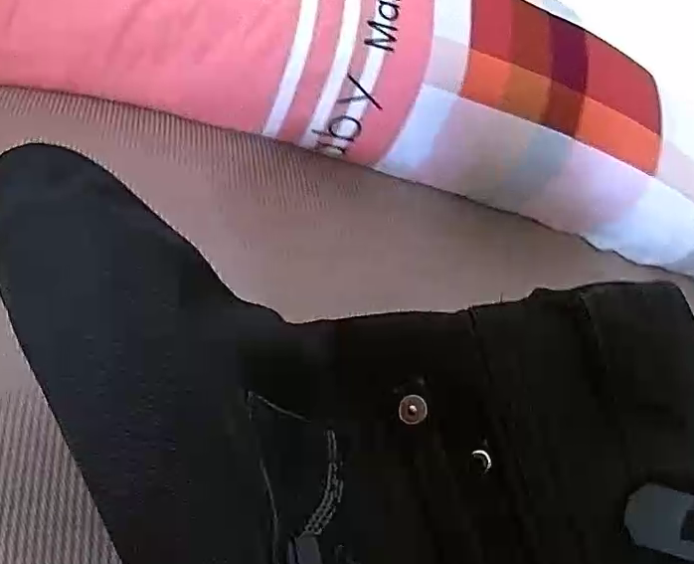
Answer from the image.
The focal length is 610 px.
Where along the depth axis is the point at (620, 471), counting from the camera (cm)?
Depth: 16.5 cm.

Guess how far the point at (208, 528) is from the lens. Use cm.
Estimated at 9.8 cm.

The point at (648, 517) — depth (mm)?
154 mm or so.

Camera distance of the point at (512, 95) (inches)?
13.8 in, roughly.

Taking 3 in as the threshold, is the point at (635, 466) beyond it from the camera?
yep

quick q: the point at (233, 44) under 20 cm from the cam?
nope

